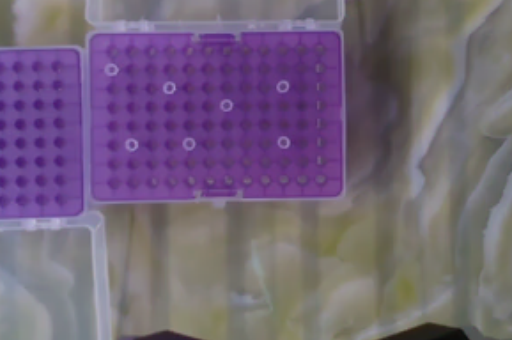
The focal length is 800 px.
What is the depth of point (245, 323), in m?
0.424
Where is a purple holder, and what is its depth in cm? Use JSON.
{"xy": [215, 117], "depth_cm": 37.7}
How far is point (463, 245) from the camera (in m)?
0.427
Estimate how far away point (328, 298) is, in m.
0.425
